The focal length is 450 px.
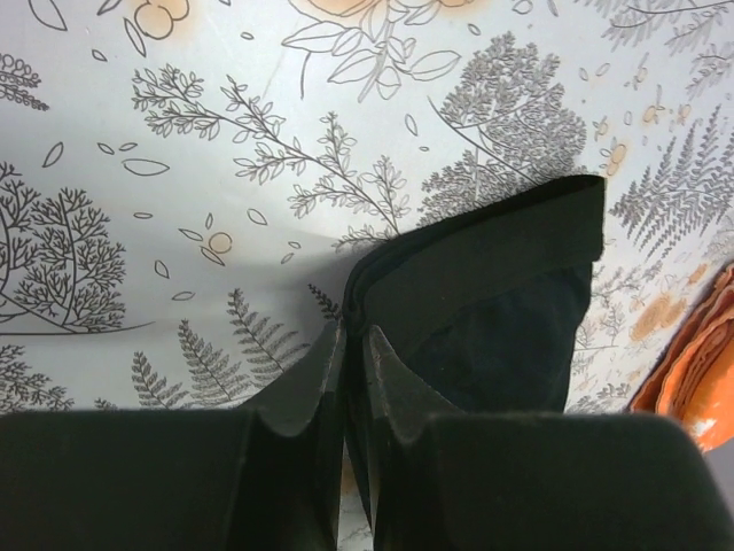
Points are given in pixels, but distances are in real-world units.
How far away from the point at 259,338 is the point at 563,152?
0.519ft

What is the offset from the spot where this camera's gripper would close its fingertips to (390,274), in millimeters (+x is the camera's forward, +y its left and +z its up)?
(19, -13, 20)

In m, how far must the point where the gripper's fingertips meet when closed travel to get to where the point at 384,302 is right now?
0.023

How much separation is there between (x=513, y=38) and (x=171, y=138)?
12.3 centimetres

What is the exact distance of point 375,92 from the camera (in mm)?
144

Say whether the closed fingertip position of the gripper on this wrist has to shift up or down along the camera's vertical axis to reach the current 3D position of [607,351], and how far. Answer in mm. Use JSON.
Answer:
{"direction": "down", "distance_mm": 38}

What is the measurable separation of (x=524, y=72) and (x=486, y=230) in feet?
0.207

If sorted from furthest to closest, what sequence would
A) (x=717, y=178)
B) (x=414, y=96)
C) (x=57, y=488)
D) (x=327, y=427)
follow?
(x=717, y=178), (x=414, y=96), (x=327, y=427), (x=57, y=488)

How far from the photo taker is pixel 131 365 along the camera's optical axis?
0.486 ft

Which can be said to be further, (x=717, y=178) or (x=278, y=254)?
(x=717, y=178)

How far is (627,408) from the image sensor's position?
0.449 m

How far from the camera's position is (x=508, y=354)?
234mm

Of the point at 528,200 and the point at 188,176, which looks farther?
the point at 528,200

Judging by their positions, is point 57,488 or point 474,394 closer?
point 57,488

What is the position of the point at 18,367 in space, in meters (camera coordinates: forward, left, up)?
(0.130, 0.099, -0.026)

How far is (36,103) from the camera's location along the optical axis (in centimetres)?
10.3

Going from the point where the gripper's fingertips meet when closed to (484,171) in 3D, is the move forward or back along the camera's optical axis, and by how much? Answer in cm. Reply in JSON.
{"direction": "forward", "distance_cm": 3.7}

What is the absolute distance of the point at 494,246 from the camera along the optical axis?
0.661 ft

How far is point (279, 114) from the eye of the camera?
0.433ft

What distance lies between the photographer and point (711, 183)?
29.8 centimetres

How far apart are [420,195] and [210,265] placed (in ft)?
0.271

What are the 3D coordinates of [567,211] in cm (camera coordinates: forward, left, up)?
(21.5, -10.0, 3.3)

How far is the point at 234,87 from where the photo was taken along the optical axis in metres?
0.123

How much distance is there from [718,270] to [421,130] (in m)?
0.373

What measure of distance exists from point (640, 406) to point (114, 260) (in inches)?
19.26

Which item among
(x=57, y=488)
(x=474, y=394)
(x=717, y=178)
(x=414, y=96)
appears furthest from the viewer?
(x=717, y=178)

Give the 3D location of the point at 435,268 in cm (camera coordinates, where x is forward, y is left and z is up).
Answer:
(18.6, -3.2, 0.5)
